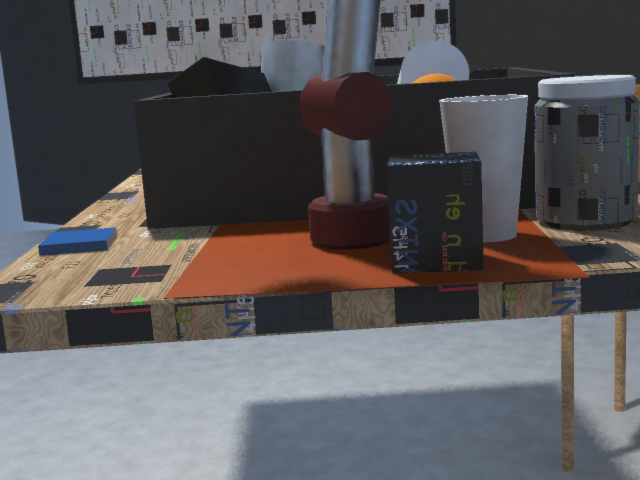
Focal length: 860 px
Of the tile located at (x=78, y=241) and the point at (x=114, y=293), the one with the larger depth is the tile located at (x=78, y=241).
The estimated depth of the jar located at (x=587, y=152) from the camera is 0.674 m.
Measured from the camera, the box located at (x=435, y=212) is 0.585 m away.
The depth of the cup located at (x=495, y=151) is 0.651 m.
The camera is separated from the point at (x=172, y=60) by 1.335 m.
